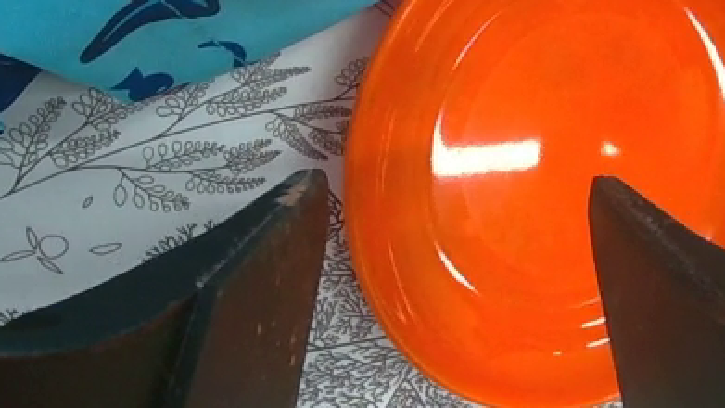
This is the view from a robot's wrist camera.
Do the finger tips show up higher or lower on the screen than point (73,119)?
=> lower
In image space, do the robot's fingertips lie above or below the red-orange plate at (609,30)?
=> below
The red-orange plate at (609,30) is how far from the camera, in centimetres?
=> 20.7 cm
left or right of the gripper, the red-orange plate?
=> right
